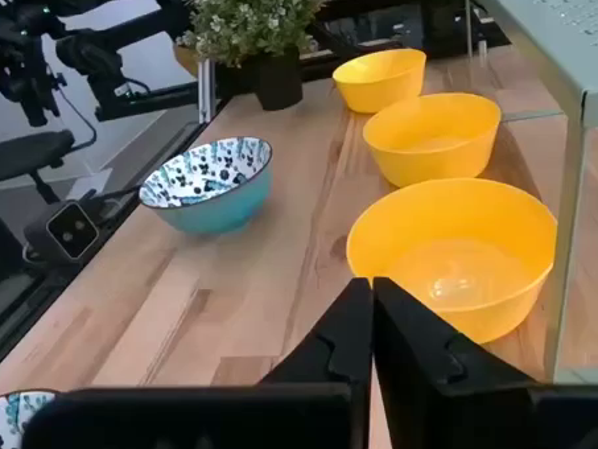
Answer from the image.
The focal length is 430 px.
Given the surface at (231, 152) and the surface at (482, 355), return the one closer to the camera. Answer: the surface at (482, 355)
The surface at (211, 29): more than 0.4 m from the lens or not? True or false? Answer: true
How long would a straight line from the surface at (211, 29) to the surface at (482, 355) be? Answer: 0.554 m
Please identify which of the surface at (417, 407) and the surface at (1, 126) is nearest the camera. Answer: the surface at (417, 407)
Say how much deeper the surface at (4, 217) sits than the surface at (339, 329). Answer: 2.239 m
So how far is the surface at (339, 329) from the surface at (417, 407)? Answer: 0.018 m
